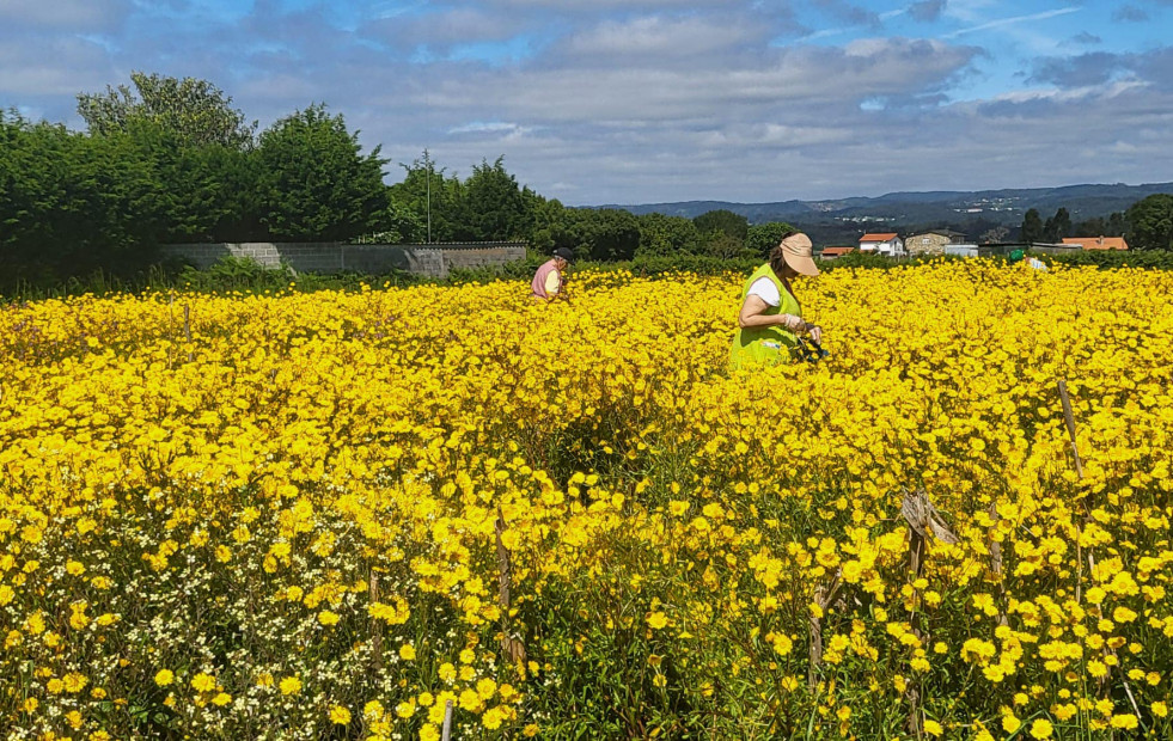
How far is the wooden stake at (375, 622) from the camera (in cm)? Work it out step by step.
Edge pixels: (372, 567), (377, 671)
Physical span ≈ 33.1 cm
Apparent span = √((377 - 372)² + (671 - 567)²) = 104 px
Focal length ≈ 910 px
Distance = focal length × physical span / apparent span = 910 × 33.1 / 104 = 289.6 cm
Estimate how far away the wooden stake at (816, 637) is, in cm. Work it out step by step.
Edge pixels: (818, 585), (812, 690)
Physical span ≈ 32.2 cm
Apparent span = √((818 - 812)² + (690 - 585)²) = 105 px
Distance = focal length × physical span / apparent span = 910 × 32.2 / 105 = 279.1 cm
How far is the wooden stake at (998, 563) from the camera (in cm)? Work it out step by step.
Edge pixels: (991, 502), (1001, 624)
Physical span ≈ 39.6 cm
Apparent span = √((1001 - 991)² + (624 - 502)²) = 122 px
Distance = focal length × physical span / apparent span = 910 × 39.6 / 122 = 295.4 cm
